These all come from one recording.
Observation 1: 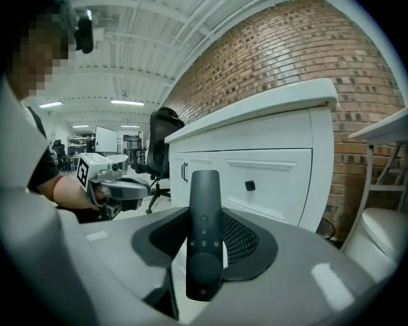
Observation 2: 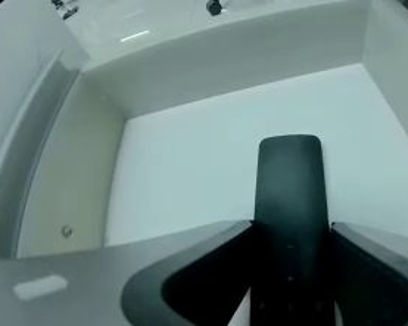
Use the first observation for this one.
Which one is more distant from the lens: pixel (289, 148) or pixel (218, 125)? Pixel (218, 125).
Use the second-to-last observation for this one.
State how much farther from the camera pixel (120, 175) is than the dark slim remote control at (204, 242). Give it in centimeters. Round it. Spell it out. Twelve centimetres.
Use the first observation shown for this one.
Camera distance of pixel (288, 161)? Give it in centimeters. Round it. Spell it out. Nineteen centimetres.
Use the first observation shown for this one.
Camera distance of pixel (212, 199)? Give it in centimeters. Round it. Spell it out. Ten centimetres.
